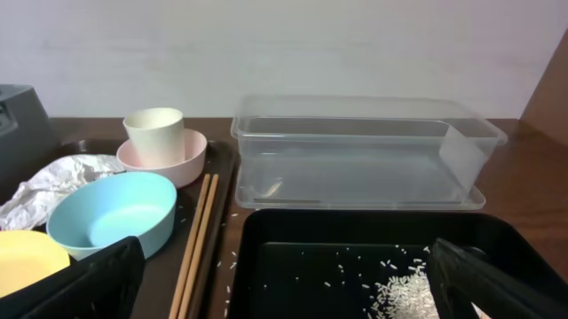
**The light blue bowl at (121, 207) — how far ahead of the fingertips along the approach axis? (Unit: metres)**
Around 0.214 metres

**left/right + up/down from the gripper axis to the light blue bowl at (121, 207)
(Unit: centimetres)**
Left by 19.4 centimetres, down by 12.6 centimetres

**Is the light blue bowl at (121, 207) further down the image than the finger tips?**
No

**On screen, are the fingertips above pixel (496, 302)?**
Yes

